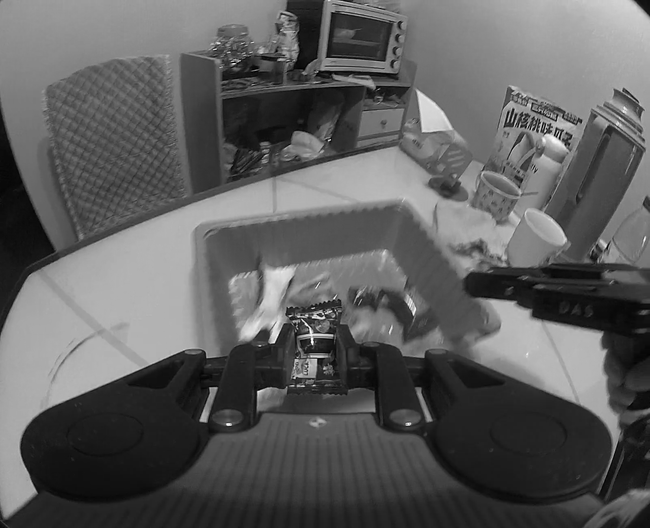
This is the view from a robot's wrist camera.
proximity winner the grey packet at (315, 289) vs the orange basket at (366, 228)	The grey packet.
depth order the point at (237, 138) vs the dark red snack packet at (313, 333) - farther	The point at (237, 138).
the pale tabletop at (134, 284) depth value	0.330 meters.
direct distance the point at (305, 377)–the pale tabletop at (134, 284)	0.291 meters.
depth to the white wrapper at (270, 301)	0.309 meters.
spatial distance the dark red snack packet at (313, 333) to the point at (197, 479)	0.118 meters.
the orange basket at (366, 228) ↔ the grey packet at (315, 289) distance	0.116 meters.
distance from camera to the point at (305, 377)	0.146 meters.
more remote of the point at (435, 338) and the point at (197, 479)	The point at (435, 338).
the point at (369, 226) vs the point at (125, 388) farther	The point at (369, 226).
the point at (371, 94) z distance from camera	1.175 meters.
